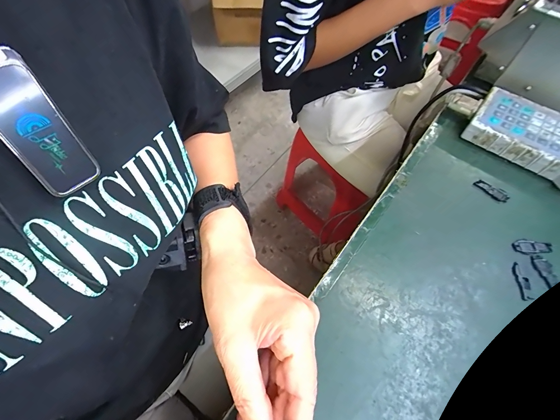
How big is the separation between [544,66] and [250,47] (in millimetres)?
1088

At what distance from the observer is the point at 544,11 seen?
347mm

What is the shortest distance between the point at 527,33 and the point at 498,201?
8.87 inches

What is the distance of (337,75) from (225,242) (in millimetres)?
495

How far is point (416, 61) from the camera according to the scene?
1.732 ft

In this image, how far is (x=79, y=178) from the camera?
0.150 m

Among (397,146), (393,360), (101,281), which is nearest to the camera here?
(101,281)

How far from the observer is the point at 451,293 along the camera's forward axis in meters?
0.285

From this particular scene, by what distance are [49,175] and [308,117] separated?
0.581 m

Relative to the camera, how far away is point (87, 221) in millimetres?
164

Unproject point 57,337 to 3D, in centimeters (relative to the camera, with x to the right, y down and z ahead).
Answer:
(-13.1, 7.5, 16.9)

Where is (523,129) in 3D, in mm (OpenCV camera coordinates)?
(309, -103, 363)

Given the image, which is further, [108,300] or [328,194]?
[328,194]

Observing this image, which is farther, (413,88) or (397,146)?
(413,88)

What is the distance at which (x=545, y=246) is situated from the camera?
312 mm

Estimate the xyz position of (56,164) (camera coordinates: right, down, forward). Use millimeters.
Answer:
(-111, -23, 142)

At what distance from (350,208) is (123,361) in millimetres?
693

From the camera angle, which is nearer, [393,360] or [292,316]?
[292,316]

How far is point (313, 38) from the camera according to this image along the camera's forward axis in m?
0.482

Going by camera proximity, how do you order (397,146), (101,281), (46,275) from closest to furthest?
(46,275)
(101,281)
(397,146)

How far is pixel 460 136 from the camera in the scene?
38.7cm

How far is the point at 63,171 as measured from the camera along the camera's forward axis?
14.5 cm

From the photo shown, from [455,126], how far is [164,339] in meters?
0.451
